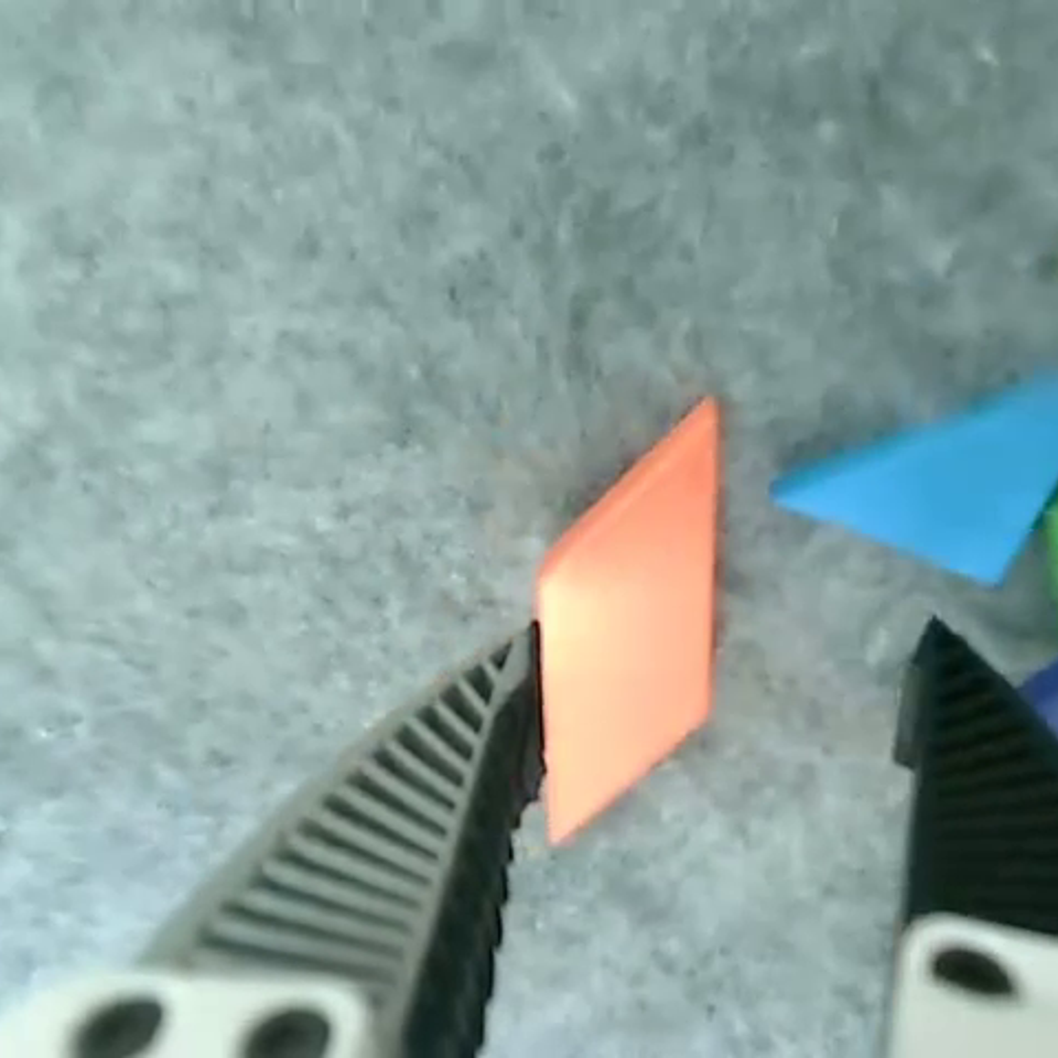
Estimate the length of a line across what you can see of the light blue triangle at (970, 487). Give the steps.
True size ≈ 2.3 cm
Edges: (944, 418), (1003, 575)
Size in the image = √((1003 − 944)² + (575 − 418)²) = 168 px
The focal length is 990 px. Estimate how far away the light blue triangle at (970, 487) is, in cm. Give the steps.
Distance from the camera = focal length × true size ÷ size in the image = 990 × 2.3 ÷ 168 = 13.6 cm
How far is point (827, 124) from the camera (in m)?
0.125
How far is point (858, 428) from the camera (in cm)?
13.8
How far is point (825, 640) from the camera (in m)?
0.149
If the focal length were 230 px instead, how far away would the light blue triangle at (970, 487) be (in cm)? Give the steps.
Distance from the camera = focal length × true size ÷ size in the image = 230 × 2.3 ÷ 168 = 3.1 cm
